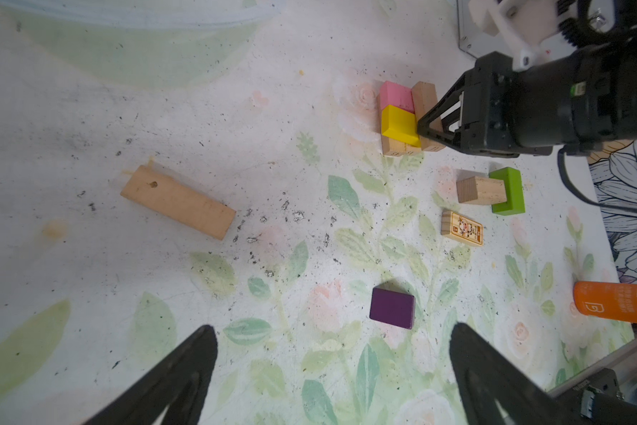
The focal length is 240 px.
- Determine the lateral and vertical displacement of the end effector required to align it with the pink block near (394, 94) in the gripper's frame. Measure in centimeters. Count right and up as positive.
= [+7.4, +6.6]
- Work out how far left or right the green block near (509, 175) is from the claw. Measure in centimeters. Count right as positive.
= +25.5
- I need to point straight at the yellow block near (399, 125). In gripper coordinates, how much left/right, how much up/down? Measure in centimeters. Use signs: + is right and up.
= [+7.7, +3.7]
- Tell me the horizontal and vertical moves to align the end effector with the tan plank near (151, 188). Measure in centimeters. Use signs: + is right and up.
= [-13.5, +1.5]
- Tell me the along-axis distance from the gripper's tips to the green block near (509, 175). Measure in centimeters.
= 26.2
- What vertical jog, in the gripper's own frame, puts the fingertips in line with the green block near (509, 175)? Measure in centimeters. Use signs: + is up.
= -3.6
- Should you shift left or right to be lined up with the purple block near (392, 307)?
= right
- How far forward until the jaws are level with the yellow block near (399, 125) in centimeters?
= 22.1
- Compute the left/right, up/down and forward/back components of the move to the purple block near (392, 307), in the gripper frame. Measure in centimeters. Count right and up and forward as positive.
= [+6.0, -11.0, +11.1]
